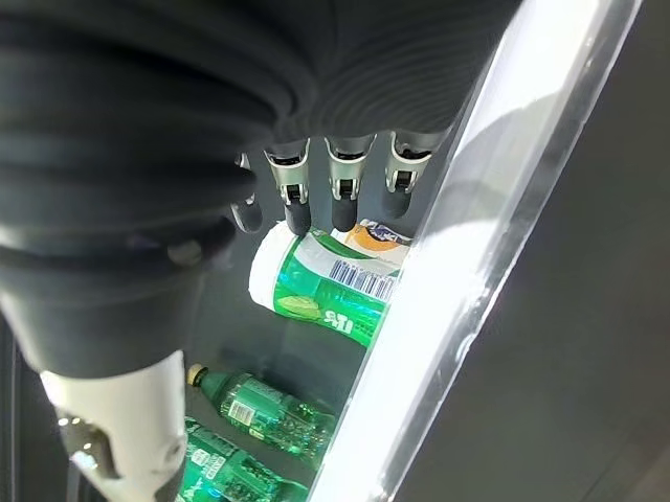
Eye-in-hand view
Input: how far away is the spot at column 560, row 87 from the camera in this shot
a) 7.9 inches
b) 4.2 inches
Output: b) 4.2 inches
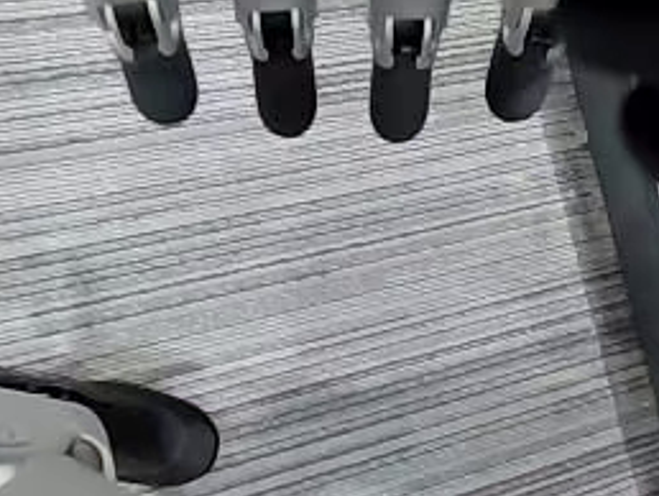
Input: how far away is the spot at column 558, row 108 from the camera in this shot
a) 61.1 inches
b) 27.7 inches
c) 18.7 inches
d) 41.2 inches
Output: b) 27.7 inches
